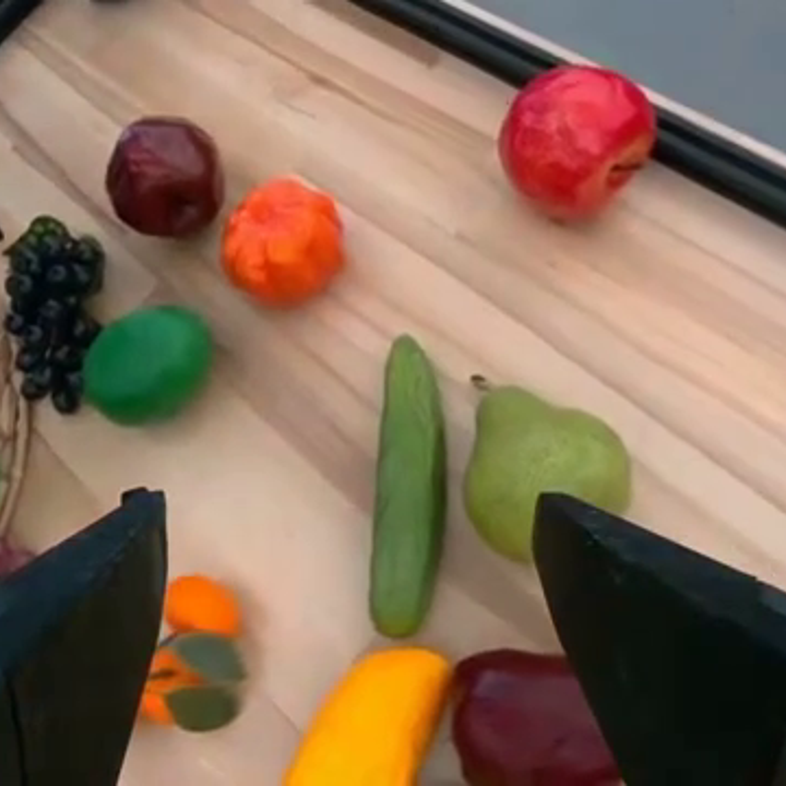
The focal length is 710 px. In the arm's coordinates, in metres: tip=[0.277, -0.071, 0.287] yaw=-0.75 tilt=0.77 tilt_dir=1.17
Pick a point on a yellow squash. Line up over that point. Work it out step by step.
Yellow squash: pixel (365, 745)
Going straight down, the gripper lands at: (486, 620)
Gap right in the picture ≈ -0.056 m
Gap up in the picture ≈ -0.057 m
Picture right, in the arm's axes = (cos(yaw), sin(yaw)) = (cos(-0.75), sin(-0.75)) = (0.732, -0.682)
Picture up, in the arm's axes = (-sin(yaw), cos(yaw)) = (0.682, 0.732)
Move = gap right · picture right + gap up · picture up = -0.056 · (0.732, -0.682) + (-0.057) · (0.682, 0.732) = (-0.080, -0.004) m
Goal = tip + move = (0.277, -0.071) + (-0.080, -0.004) = (0.197, -0.075) m
Length of the move = √((-0.080)² + (-0.004)²) = 0.080 m
Lined up before moving (within 0.02 m)? 0.080 ≥ 0.02, so no
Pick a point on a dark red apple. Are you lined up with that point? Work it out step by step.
Dark red apple: pixel (577, 134)
Going straight down, the gripper lands at: (486, 620)
Gap right in the picture ≈ 0.072 m
Gap up in the picture ≈ 0.238 m
Picture right, in the arm's axes = (cos(yaw), sin(yaw)) = (cos(-0.75), sin(-0.75)) = (0.732, -0.682)
Picture up, in the arm's axes = (-sin(yaw), cos(yaw)) = (0.682, 0.732)
Move = gap right · picture right + gap up · picture up = 0.072 · (0.732, -0.682) + 0.238 · (0.682, 0.732) = (0.215, 0.125) m
Goal = tip + move = (0.277, -0.071) + (0.215, 0.125) = (0.492, 0.054) m
Length of the move = √(0.215² + 0.125²) = 0.249 m
Lined up (within 0.02 m)? 0.249 ≥ 0.02, so no
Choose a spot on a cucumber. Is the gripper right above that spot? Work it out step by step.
Cucumber: pixel (409, 511)
Going straight down, the gripper lands at: (486, 620)
Gap right in the picture ≈ -0.033 m
Gap up in the picture ≈ 0.054 m
Picture right, in the arm's axes = (cos(yaw), sin(yaw)) = (cos(-0.75), sin(-0.75)) = (0.732, -0.682)
Picture up, in the arm's axes = (-sin(yaw), cos(yaw)) = (0.682, 0.732)
Move = gap right · picture right + gap up · picture up = -0.033 · (0.732, -0.682) + 0.054 · (0.682, 0.732) = (0.013, 0.062) m
Goal = tip + move = (0.277, -0.071) + (0.013, 0.062) = (0.290, -0.009) m
Length of the move = √(0.013² + 0.062²) = 0.063 m
Lined up (within 0.02 m)? 0.063 ≥ 0.02, so no
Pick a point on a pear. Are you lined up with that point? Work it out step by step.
Pear: pixel (549, 448)
Going straight down, the gripper lands at: (486, 620)
Gap right in the picture ≈ 0.039 m
Gap up in the picture ≈ 0.073 m
Picture right, in the arm's axes = (cos(yaw), sin(yaw)) = (cos(-0.75), sin(-0.75)) = (0.732, -0.682)
Picture up, in the arm's axes = (-sin(yaw), cos(yaw)) = (0.682, 0.732)
Move = gap right · picture right + gap up · picture up = 0.039 · (0.732, -0.682) + 0.073 · (0.682, 0.732) = (0.078, 0.027) m
Goal = tip + move = (0.277, -0.071) + (0.078, 0.027) = (0.355, -0.044) m
Length of the move = √(0.078² + 0.027²) = 0.083 m
Lined up (within 0.02 m)? 0.083 ≥ 0.02, so no
